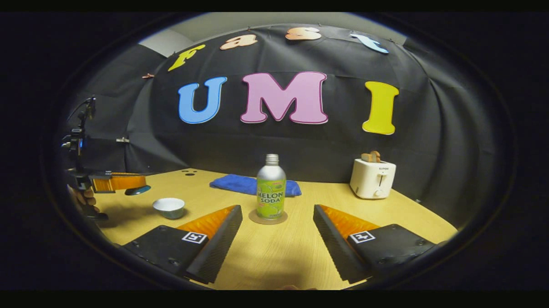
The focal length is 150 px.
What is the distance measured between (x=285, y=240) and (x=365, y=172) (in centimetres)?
37.6

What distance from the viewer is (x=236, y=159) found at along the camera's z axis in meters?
0.694

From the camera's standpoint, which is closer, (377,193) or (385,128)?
(377,193)

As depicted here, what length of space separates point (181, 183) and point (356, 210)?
2.273ft

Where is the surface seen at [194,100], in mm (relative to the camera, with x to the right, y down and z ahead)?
(-408, -309, 605)

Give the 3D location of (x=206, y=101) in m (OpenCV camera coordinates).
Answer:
(-0.336, -0.295, 0.614)

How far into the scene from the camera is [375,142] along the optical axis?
53.5cm

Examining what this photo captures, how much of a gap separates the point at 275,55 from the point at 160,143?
772 mm

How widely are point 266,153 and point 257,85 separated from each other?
1.175ft

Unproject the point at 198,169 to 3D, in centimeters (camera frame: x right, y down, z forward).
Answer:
(-45.3, 10.5, 77.1)

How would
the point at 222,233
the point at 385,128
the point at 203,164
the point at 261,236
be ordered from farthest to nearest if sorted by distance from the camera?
the point at 203,164, the point at 385,128, the point at 261,236, the point at 222,233

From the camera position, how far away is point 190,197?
41.3 centimetres

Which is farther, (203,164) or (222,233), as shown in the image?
(203,164)

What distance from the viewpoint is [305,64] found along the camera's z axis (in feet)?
1.680

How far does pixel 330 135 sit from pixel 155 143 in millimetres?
880

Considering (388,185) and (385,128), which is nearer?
(388,185)

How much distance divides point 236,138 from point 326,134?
0.406m

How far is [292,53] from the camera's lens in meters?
0.506

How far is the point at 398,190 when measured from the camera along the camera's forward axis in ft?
1.771

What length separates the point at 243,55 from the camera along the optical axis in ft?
1.797

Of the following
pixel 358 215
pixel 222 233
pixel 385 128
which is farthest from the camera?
pixel 385 128

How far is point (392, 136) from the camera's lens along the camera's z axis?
503 mm

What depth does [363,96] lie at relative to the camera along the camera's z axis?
0.495 meters
